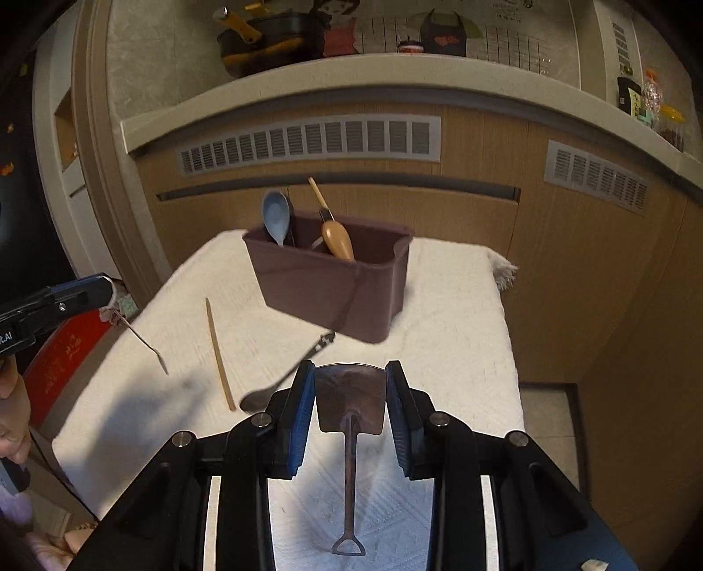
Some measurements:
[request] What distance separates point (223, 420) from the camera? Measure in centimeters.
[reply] I'd say 22.7cm.
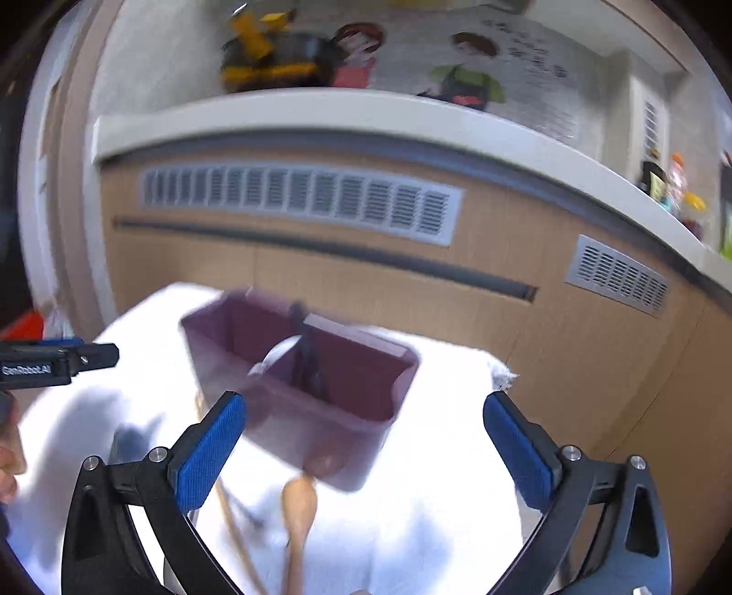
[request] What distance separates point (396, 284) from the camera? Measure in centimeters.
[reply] I'd say 40.4cm.
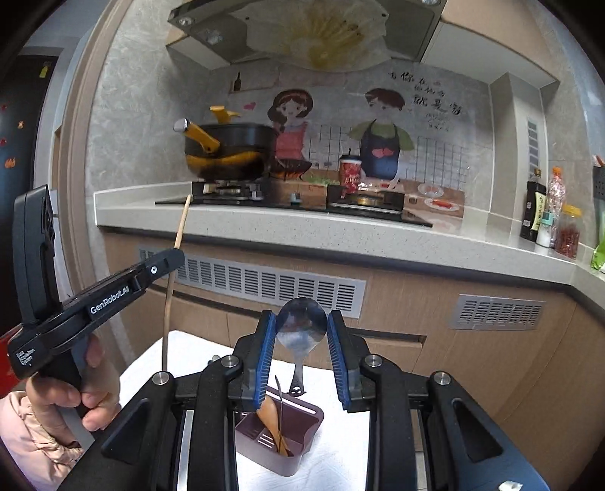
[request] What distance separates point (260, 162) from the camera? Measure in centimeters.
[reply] I'd say 64.8cm.
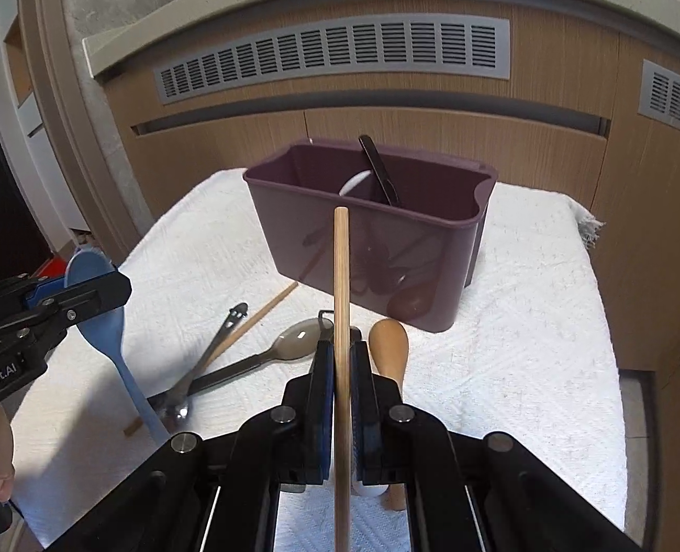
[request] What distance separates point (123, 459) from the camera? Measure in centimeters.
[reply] I'd say 17.6cm.
